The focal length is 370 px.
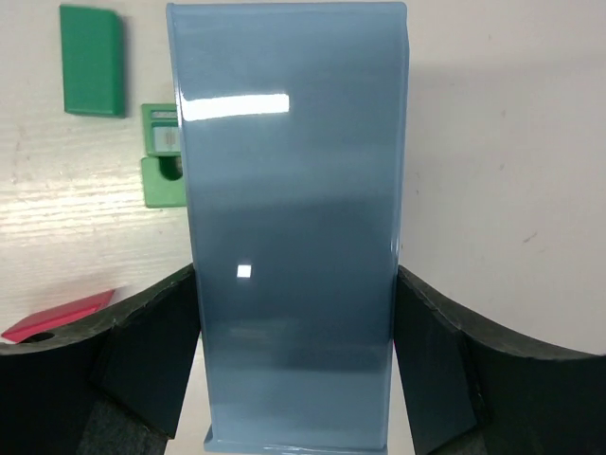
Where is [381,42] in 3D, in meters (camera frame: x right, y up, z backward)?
(0.020, 0.052, -0.105)

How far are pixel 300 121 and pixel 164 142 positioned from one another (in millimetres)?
130

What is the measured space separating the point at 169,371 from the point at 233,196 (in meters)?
0.056

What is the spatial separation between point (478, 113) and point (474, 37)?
5.4 centimetres

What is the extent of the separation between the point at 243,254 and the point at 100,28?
177 millimetres

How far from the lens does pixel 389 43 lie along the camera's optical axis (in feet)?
0.344

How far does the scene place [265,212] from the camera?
0.121 metres

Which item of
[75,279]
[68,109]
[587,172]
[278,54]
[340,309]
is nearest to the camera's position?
[278,54]

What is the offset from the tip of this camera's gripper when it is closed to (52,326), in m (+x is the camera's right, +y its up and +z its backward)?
(-0.145, -0.040, -0.064)

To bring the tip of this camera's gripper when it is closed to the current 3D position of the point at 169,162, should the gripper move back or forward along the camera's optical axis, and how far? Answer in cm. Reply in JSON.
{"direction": "forward", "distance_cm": 6.8}

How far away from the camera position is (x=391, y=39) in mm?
105

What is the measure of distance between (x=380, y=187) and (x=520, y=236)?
240 millimetres

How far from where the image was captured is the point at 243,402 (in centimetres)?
14.3

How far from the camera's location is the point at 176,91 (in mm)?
111

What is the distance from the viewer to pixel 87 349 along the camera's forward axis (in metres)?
0.071

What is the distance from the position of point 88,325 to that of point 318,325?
0.239 feet

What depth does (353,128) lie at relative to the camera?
11.2 centimetres

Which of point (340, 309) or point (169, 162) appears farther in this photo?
point (169, 162)

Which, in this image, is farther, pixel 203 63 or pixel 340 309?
pixel 340 309

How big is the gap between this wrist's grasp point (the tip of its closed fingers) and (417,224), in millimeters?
161

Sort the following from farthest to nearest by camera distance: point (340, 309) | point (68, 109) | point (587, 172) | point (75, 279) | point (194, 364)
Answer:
point (587, 172)
point (194, 364)
point (75, 279)
point (68, 109)
point (340, 309)

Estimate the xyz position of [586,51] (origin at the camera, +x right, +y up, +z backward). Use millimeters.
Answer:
(216, 136, -289)

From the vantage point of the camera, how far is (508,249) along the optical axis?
0.303 meters

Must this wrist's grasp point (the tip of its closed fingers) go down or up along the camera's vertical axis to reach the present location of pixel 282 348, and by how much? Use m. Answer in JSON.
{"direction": "down", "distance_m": 0.026}

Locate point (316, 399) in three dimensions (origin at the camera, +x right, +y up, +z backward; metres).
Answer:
(0.002, -0.067, -0.142)

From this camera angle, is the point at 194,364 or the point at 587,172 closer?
the point at 194,364

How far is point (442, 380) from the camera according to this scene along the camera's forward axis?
86mm
